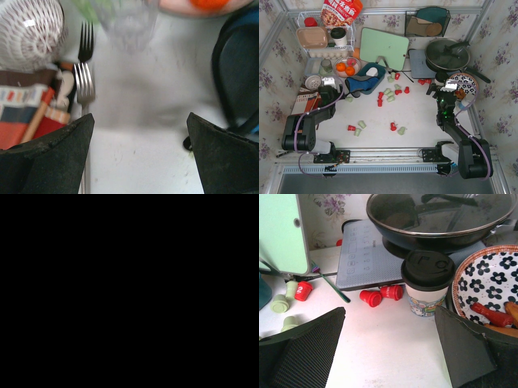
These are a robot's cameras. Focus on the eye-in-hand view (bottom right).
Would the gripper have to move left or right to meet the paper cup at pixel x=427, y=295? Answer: right
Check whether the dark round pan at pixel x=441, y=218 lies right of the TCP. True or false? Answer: true
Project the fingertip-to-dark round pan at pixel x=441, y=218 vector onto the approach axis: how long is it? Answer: 22.9 centimetres
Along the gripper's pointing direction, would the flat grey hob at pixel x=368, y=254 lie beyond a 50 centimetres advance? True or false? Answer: false
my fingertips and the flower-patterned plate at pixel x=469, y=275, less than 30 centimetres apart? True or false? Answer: true
